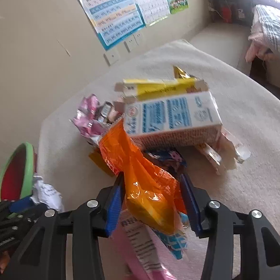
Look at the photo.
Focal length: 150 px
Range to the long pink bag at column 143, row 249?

Approximately 0.117 m.

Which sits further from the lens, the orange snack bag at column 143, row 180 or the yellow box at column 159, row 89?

The yellow box is further.

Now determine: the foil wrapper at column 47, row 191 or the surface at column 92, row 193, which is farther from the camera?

The surface at column 92, row 193, it's more distant.

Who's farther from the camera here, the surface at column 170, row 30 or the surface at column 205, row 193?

The surface at column 170, row 30 sits farther back.

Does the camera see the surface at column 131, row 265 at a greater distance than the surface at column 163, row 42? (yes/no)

No

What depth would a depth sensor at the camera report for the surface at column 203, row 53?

Its depth is about 0.323 m.

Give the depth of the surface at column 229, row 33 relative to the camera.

Depth: 1.199 m.

